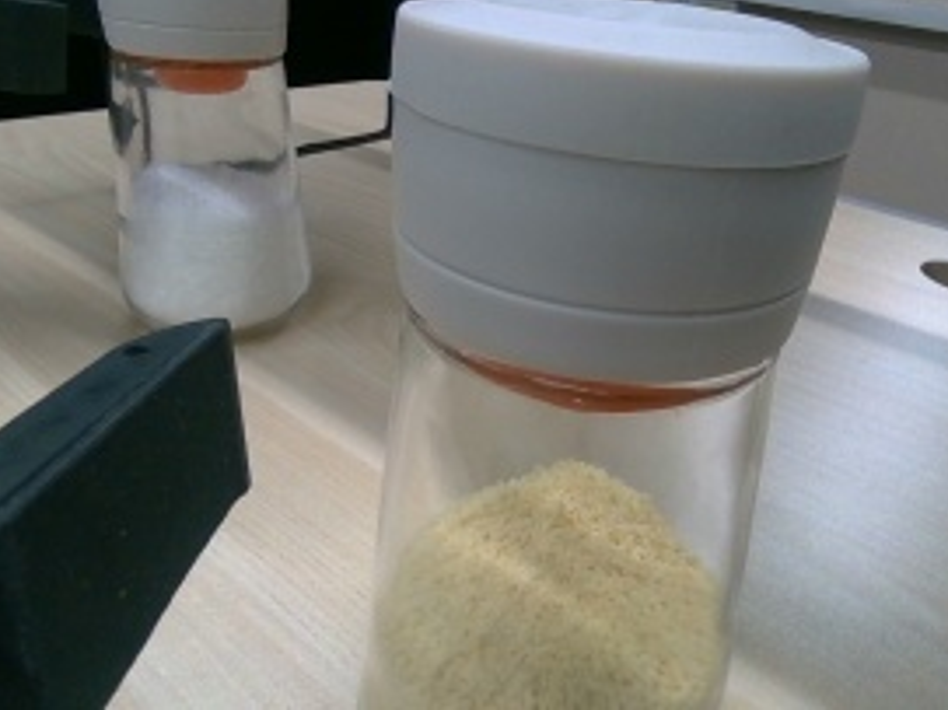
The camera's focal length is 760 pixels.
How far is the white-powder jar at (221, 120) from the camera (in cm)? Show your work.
Physical size ≈ 5.7 cm
Edges: (113, 129), (287, 115)
Size in pixels = √((287 − 113)² + (129 − 115)²) = 175 px
Depth = focal length × physical size ÷ size in pixels = 760 × 5.7 ÷ 175 = 24.8 cm
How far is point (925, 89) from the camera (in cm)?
151.8
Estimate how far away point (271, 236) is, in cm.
27.7
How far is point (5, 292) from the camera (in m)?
0.29
